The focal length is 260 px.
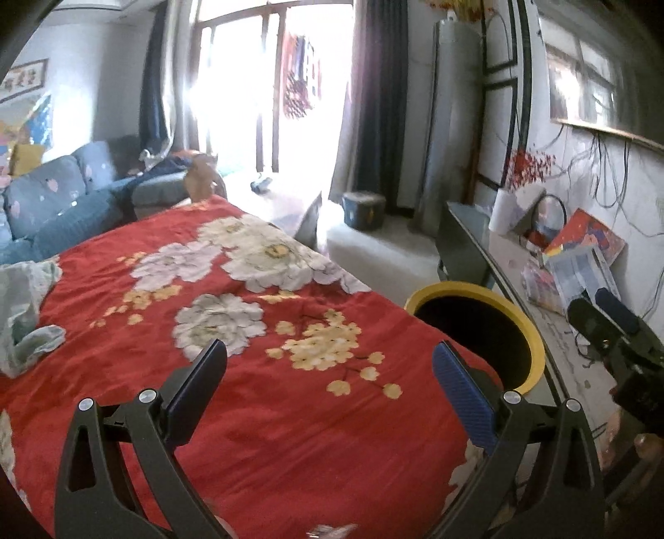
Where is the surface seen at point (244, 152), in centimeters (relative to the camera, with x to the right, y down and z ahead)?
(-89.7, -124.7, 235.3)

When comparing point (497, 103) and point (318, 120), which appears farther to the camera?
point (318, 120)

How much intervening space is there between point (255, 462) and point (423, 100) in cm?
223.8

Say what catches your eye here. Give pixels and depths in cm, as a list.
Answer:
- red blanket (257,373): 21.5 cm

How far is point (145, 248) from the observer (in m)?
0.41

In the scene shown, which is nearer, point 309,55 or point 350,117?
point 350,117

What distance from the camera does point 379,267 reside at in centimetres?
149.8

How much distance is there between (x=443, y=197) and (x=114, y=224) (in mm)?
2542

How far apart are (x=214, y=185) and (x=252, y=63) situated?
1942 mm

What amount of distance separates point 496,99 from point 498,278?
4.736ft

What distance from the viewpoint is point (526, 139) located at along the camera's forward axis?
936 millimetres

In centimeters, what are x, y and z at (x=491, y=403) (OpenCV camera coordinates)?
(5.2, 4.2, 6.2)

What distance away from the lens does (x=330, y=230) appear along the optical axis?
6.247 feet

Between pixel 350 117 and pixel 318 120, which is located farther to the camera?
pixel 318 120

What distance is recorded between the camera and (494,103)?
1.21 metres

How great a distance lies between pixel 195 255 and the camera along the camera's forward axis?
0.39m

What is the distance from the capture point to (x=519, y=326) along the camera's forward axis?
0.37 metres

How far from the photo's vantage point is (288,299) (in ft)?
1.01
